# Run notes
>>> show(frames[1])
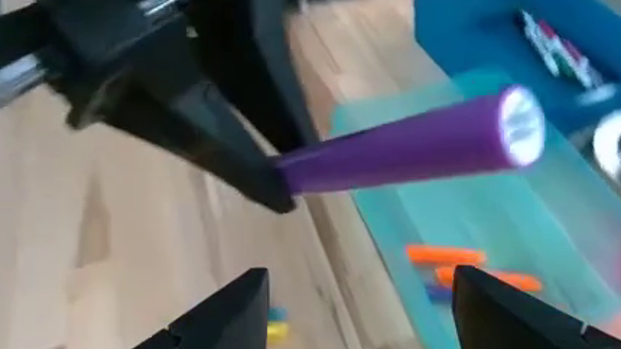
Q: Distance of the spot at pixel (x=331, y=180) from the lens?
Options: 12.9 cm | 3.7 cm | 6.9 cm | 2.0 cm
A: 12.9 cm
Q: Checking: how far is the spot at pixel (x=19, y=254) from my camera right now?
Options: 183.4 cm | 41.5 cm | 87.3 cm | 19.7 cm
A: 41.5 cm
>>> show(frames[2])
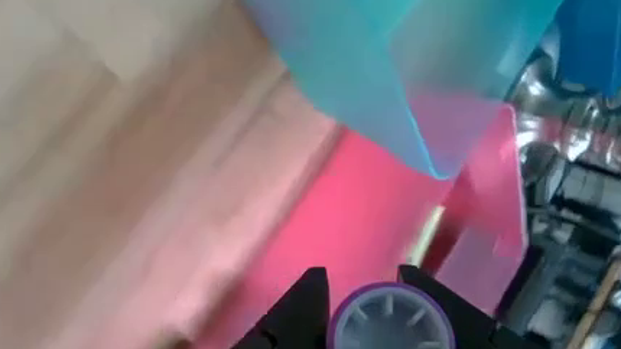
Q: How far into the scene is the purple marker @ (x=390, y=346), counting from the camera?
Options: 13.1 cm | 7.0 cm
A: 7.0 cm
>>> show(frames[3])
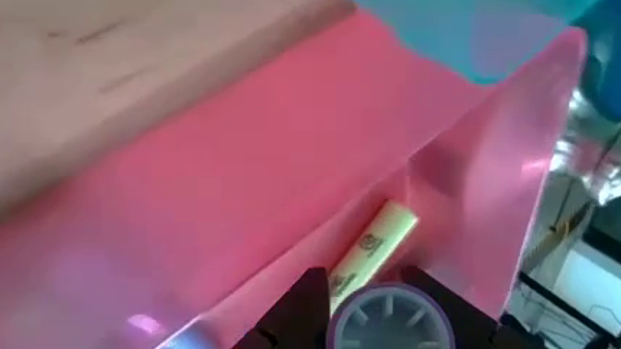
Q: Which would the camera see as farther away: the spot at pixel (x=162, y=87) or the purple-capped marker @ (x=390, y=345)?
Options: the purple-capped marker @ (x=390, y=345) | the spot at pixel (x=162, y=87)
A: the spot at pixel (x=162, y=87)
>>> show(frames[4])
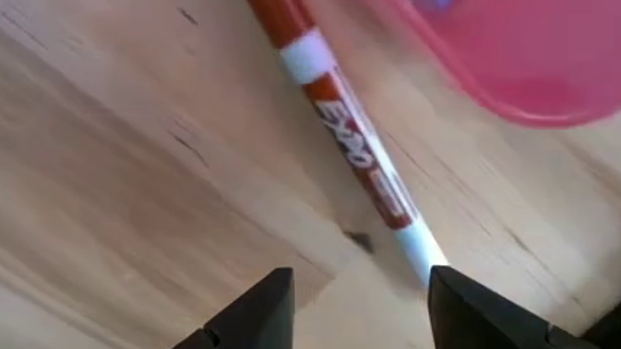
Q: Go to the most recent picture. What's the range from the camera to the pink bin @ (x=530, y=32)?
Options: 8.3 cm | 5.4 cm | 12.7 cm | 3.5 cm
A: 12.7 cm
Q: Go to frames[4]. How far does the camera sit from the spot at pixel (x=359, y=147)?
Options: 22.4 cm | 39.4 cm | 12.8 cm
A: 12.8 cm
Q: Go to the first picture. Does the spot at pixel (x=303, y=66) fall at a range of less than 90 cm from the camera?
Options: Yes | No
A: Yes
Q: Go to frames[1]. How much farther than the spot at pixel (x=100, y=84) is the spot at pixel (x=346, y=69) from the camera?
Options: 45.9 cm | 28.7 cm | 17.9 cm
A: 45.9 cm
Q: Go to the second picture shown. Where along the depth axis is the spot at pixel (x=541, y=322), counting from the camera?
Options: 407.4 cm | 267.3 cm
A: 267.3 cm
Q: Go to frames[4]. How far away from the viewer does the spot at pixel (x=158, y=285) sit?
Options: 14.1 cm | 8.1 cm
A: 14.1 cm
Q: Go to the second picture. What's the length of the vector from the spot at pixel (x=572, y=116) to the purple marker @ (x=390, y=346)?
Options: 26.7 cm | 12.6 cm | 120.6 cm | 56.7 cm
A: 26.7 cm
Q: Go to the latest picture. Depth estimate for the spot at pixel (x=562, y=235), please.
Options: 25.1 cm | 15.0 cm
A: 15.0 cm
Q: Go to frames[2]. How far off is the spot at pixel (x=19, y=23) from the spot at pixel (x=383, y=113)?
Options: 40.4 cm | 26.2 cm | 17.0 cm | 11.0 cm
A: 11.0 cm
